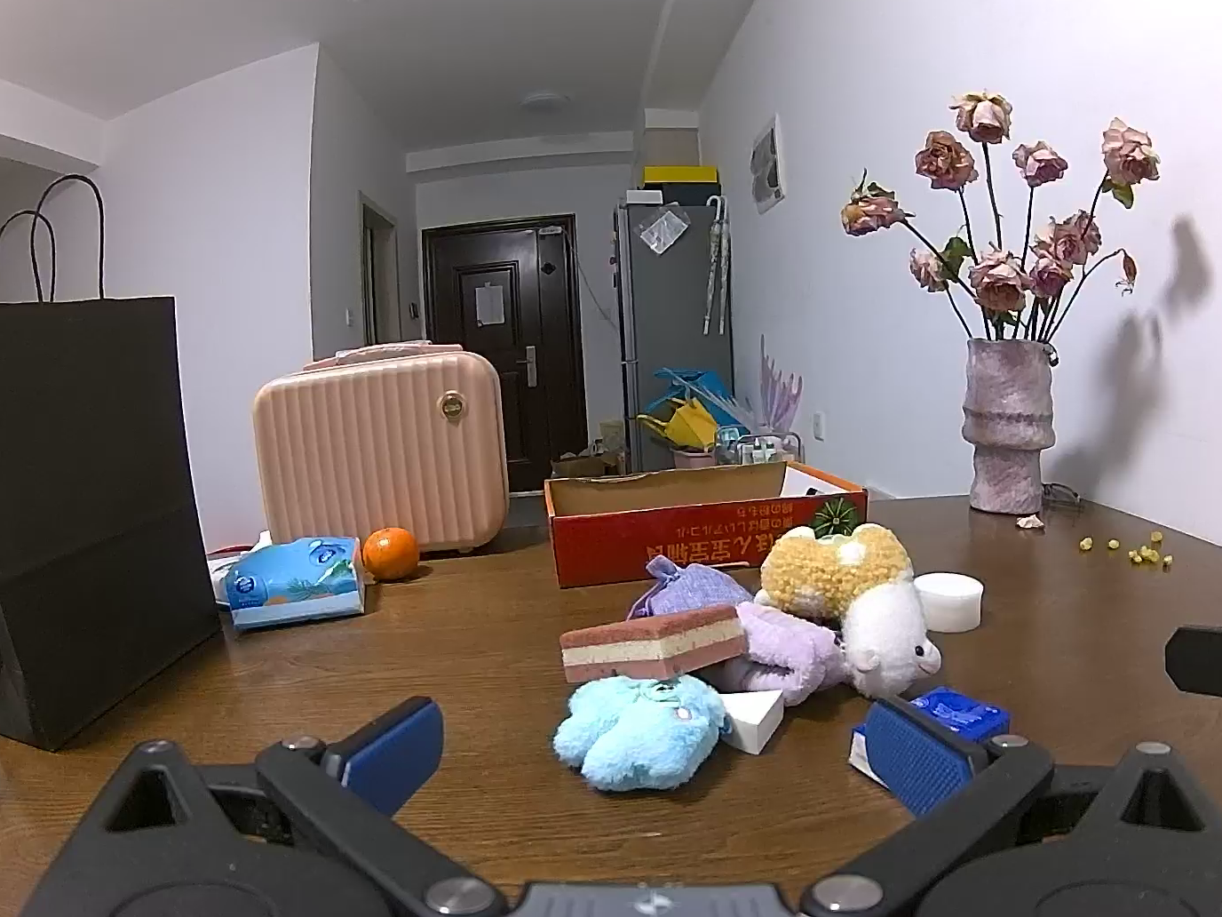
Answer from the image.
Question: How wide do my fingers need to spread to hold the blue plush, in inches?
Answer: roughly 3.4 in

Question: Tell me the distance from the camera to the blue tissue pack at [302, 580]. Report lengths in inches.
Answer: Estimated at 21.5 in.

